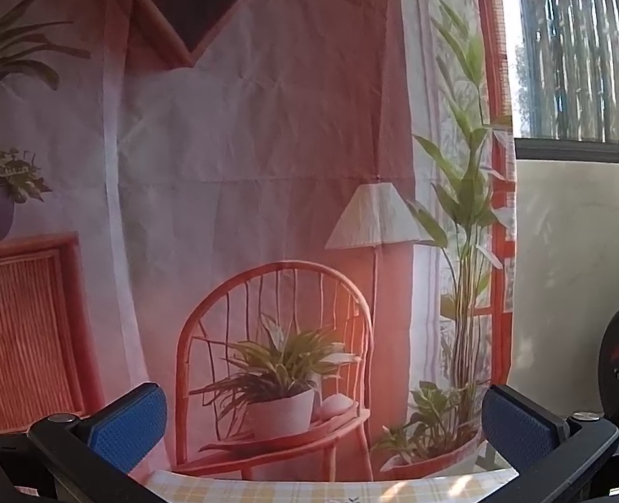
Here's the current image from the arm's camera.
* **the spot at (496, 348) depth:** 1195mm
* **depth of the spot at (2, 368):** 602mm
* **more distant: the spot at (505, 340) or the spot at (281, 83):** The spot at (505, 340)
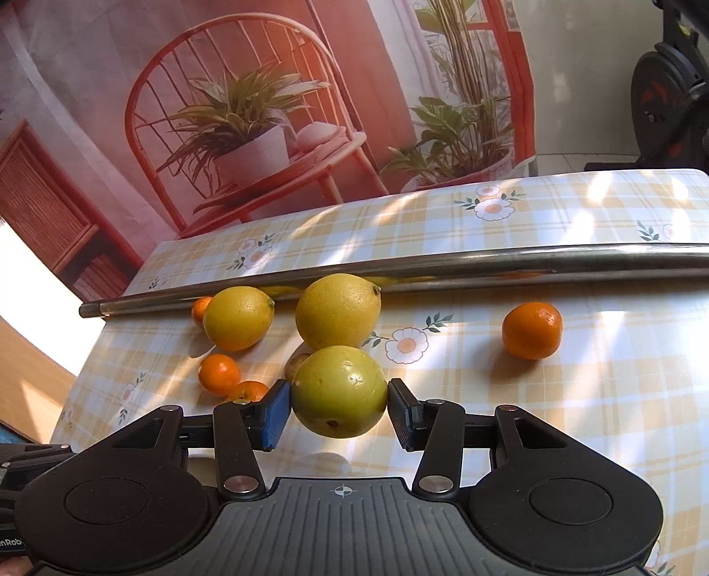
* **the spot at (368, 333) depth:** 226mm
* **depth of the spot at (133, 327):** 407mm
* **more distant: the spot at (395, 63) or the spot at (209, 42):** The spot at (395, 63)
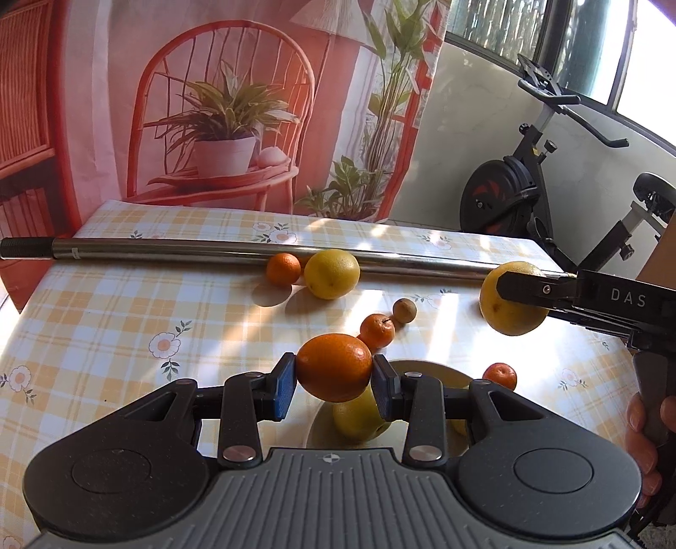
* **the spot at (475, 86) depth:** 1175mm
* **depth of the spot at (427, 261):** 408mm
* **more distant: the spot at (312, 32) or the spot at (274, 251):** The spot at (312, 32)
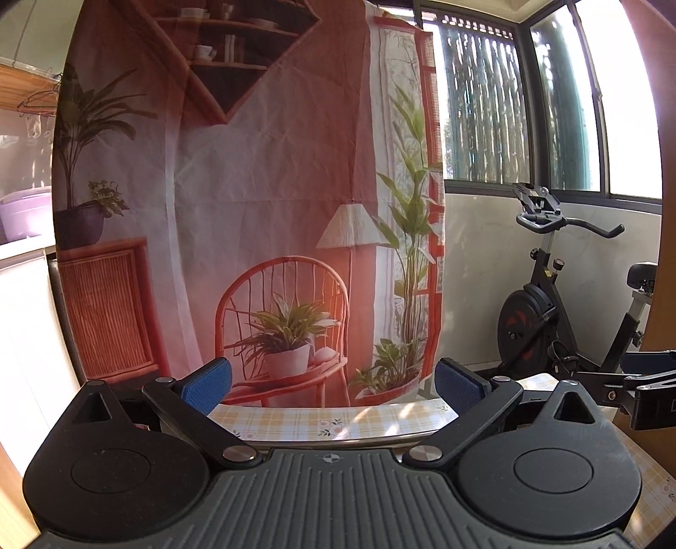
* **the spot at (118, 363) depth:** 565mm
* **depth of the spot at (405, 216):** 1019mm
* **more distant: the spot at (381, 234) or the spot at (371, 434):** The spot at (381, 234)
